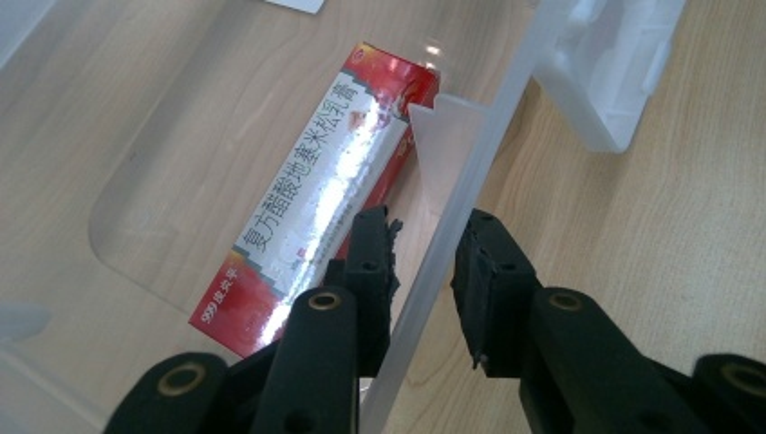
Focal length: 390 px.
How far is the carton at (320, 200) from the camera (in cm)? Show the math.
Real size ≈ 14.1 cm
Opposite edges: (230, 349), (407, 59)
Apparent size = √((407 - 230)² + (349 - 59)²) = 340 px
Depth = focal length × real size / apparent size = 390 × 14.1 / 340 = 16.2 cm
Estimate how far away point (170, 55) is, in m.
0.226
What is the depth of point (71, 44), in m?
0.240
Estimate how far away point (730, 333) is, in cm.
15.6
